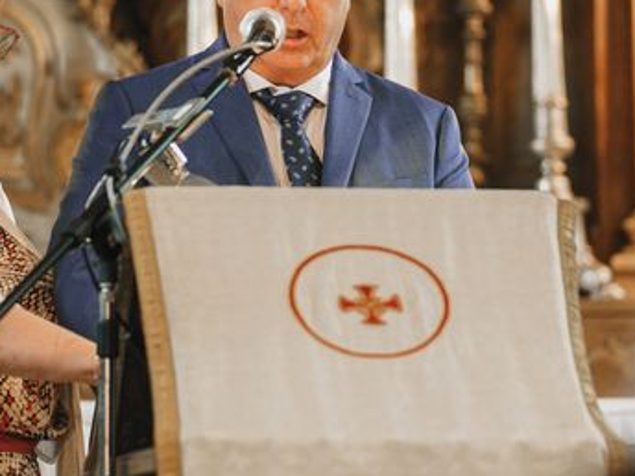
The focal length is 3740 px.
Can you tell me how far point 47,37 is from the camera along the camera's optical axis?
8.60 metres

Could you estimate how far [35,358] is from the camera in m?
4.06

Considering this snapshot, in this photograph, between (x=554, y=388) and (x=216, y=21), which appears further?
(x=216, y=21)

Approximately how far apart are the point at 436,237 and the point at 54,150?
4861mm

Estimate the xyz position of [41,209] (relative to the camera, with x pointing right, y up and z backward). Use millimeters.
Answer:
(-627, 65, -8507)

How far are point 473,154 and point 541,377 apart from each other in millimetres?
5368

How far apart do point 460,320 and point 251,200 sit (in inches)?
9.4

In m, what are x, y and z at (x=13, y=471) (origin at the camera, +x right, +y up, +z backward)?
(-0.38, -0.29, -4.72)

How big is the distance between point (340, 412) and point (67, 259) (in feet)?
4.49

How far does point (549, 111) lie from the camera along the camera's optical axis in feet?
27.8

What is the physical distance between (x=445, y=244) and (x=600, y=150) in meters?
5.47

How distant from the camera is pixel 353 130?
5.20 m

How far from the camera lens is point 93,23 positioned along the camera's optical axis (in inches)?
341

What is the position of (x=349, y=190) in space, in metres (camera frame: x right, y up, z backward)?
(0.03, 0.05, -3.76)

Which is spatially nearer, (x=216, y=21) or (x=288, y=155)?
(x=288, y=155)

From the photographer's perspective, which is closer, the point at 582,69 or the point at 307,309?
the point at 307,309

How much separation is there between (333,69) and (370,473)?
195cm

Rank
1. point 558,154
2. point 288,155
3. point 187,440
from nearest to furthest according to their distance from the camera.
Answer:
point 187,440 < point 288,155 < point 558,154

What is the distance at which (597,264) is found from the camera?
851 centimetres

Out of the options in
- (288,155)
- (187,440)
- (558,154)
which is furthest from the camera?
(558,154)

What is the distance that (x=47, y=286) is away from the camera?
4.90 m

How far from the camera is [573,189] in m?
9.31

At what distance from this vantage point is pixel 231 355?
3.56 m
